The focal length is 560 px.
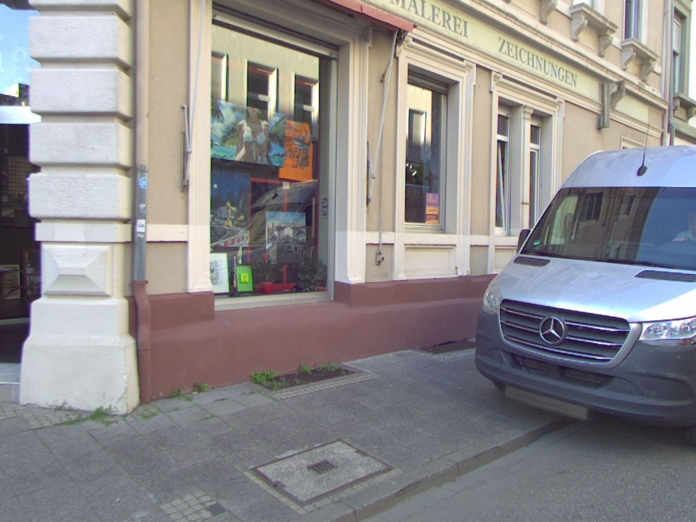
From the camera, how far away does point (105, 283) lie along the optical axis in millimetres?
4581

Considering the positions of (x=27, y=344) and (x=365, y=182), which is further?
(x=365, y=182)

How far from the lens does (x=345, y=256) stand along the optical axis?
6660mm

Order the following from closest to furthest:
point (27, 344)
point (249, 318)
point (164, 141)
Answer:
point (27, 344) < point (164, 141) < point (249, 318)

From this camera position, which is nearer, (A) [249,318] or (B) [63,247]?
(B) [63,247]

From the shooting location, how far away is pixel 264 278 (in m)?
6.40

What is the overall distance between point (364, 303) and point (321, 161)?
174 centimetres

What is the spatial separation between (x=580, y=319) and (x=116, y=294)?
3.72 meters

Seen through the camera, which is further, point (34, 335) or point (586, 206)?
point (586, 206)

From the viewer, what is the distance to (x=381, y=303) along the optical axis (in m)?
6.89

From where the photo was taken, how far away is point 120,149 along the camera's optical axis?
4527mm

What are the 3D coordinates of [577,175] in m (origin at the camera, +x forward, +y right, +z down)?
(5.94, 2.46, -0.88)

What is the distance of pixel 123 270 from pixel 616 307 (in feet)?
12.9

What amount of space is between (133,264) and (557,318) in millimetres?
3560

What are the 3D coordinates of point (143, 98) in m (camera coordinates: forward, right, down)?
(4.66, -1.72, -1.31)

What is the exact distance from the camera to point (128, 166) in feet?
15.5

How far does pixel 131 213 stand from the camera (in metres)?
4.75

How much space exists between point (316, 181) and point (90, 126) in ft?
9.97

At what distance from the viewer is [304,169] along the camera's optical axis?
6837 mm

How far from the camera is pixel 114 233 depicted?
4.58 metres

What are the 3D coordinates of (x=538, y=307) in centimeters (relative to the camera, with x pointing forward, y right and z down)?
(457, 157, 37)

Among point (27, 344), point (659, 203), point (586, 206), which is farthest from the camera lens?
point (586, 206)

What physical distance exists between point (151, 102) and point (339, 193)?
8.21ft
